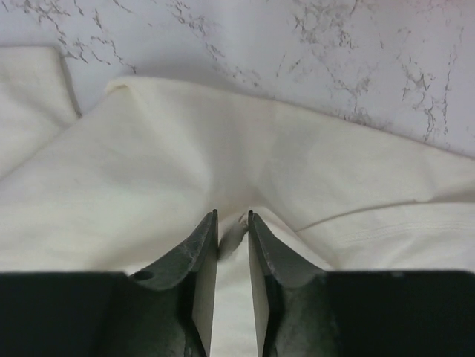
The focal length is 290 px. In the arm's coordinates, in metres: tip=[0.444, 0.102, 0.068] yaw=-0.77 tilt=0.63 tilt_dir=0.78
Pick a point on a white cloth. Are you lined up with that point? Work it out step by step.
White cloth: pixel (106, 197)
Spot straight below the gripper: (231, 196)
Offset right in the picture ≈ -0.078 m
Offset up in the picture ≈ 0.002 m
Picture right, in the arm's axes = (cos(yaw), sin(yaw)) = (cos(-0.77), sin(-0.77)) = (0.718, -0.696)
Picture up, in the arm's axes = (-sin(yaw), cos(yaw)) = (0.696, 0.718)
Move = offset right · picture right + offset up · picture up = -0.078 · (0.718, -0.696) + 0.002 · (0.696, 0.718) = (-0.055, 0.056) m
New position = tip + move = (0.444, 0.102) + (-0.055, 0.056) = (0.389, 0.158) m
Distance to move = √((-0.055)² + 0.056²) = 0.078 m
Lined up (within 0.02 m)? 0.078 ≥ 0.02, so no
